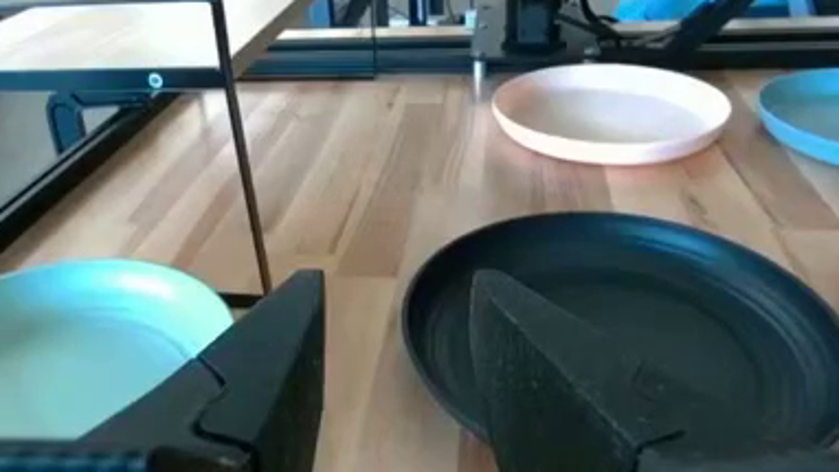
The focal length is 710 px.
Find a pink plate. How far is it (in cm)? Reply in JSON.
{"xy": [605, 115], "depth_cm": 61.2}
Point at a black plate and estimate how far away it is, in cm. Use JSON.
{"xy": [706, 308], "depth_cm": 36.5}
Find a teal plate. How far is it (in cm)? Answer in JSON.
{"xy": [42, 347], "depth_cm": 38.8}
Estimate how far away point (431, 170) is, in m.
0.549
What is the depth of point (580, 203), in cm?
48.2
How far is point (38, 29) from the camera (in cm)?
44.3
